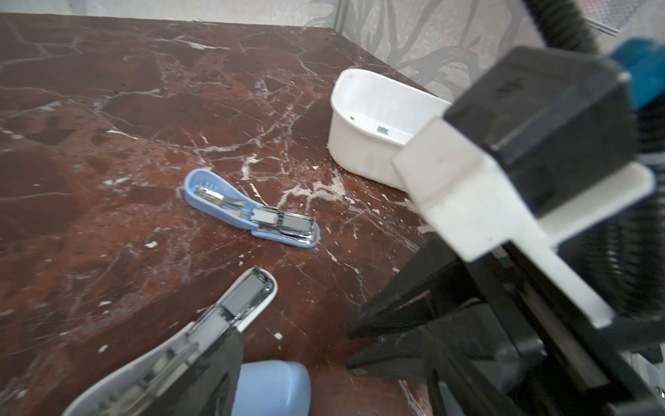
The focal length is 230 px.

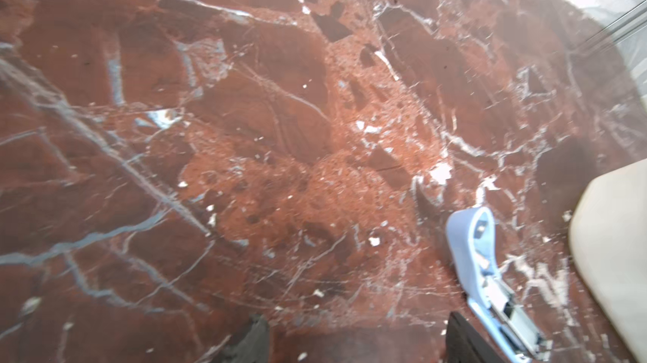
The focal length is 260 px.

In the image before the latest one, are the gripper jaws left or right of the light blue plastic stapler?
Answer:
right
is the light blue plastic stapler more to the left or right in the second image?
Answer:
right
